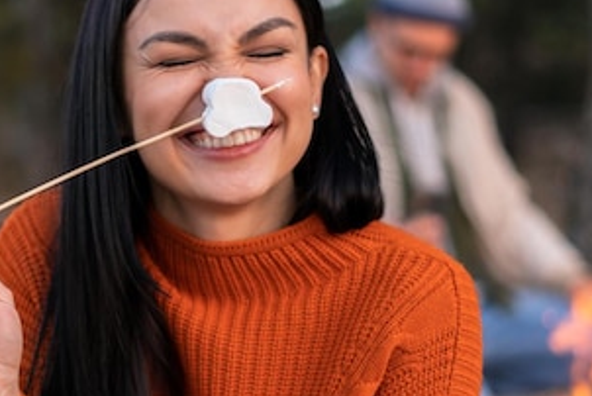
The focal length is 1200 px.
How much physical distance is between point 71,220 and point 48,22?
9.49 metres

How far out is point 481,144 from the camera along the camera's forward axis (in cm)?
407

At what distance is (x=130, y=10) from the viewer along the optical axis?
1.68 m

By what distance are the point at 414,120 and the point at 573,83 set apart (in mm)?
11179

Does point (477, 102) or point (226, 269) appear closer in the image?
point (226, 269)

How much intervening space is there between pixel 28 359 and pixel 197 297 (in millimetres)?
270

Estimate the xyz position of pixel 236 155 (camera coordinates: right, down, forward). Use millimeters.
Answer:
(-83, -58, 1666)

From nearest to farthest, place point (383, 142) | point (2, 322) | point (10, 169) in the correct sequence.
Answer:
point (2, 322), point (383, 142), point (10, 169)

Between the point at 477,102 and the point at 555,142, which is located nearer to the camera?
the point at 477,102

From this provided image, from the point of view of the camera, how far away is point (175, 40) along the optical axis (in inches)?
64.5

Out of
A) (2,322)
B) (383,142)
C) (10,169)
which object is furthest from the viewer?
(10,169)

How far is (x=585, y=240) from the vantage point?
540 centimetres

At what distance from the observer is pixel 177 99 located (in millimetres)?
1649

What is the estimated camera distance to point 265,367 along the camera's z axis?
175cm

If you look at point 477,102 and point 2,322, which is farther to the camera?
point 477,102

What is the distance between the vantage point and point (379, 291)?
174 cm

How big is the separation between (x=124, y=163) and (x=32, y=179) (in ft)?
32.6

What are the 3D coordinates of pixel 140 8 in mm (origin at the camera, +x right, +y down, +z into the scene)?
(-217, -262, 1665)

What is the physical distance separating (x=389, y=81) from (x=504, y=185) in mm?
519

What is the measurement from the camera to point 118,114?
1.74 metres

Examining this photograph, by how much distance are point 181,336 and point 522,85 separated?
10436mm

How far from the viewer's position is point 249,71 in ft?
5.43

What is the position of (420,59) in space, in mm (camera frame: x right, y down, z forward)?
(399, -444, 3903)
